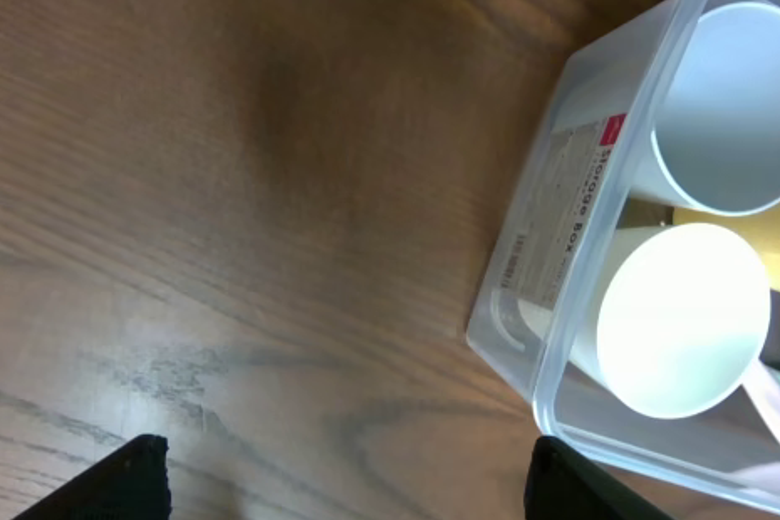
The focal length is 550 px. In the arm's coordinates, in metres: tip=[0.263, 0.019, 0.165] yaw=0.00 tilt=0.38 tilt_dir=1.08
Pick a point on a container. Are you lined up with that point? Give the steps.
Container: at (579, 405)
Where the gripper would land: (268, 300)
Gap right in the picture ≈ 0.120 m
Gap up in the picture ≈ -0.032 m
Picture right, in the arm's axes = (cos(yaw), sin(yaw)) = (cos(0.00), sin(0.00)) = (1.000, 0.000)
Picture up, in the arm's axes = (-sin(yaw), cos(yaw)) = (0.000, 1.000)
Move = gap right · picture right + gap up · picture up = 0.120 · (1.000, 0.000) + (-0.032) · (0.000, 1.000) = (0.120, -0.032) m
Goal = tip + move = (0.263, 0.019) + (0.120, -0.032) = (0.383, -0.013) m
Distance to move = √(0.120² + (-0.032)²) = 0.124 m
Lined up (within 0.02 m)? 0.124 ≥ 0.02, so no
